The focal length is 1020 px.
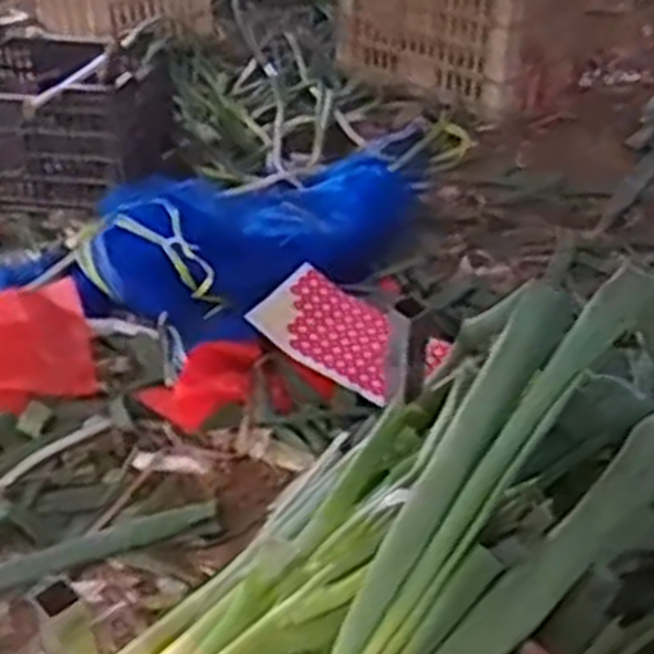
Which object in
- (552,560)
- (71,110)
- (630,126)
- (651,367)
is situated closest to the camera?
(552,560)

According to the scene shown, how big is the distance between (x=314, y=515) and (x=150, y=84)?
1473mm

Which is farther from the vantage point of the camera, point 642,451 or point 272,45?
point 272,45

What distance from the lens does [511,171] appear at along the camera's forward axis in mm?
2252

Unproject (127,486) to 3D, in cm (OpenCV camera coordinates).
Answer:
(-26.5, 21.2, 135.0)

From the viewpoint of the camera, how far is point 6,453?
134.6 cm

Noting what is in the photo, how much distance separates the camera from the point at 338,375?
1.52m

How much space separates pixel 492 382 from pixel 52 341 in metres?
0.94

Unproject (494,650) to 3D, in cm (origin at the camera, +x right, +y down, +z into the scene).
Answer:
(10.0, 19.4, 60.5)

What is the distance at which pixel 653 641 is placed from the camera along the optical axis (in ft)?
2.20

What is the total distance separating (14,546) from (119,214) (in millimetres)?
533

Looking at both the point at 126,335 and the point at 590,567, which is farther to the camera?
the point at 126,335

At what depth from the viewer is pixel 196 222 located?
1.57 m

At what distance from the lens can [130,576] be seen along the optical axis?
3.984 feet

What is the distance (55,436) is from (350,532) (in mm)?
800

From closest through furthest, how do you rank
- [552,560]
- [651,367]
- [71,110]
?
[552,560] < [651,367] < [71,110]

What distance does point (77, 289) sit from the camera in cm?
154.4

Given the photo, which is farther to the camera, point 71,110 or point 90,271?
point 71,110

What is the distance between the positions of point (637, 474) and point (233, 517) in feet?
2.53

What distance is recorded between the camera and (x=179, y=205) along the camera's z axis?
1.56m

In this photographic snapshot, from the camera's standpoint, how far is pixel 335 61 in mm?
2428

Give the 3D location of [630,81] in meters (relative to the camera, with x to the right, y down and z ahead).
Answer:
(0.749, -0.605, 2.506)

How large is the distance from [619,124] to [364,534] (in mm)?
1985
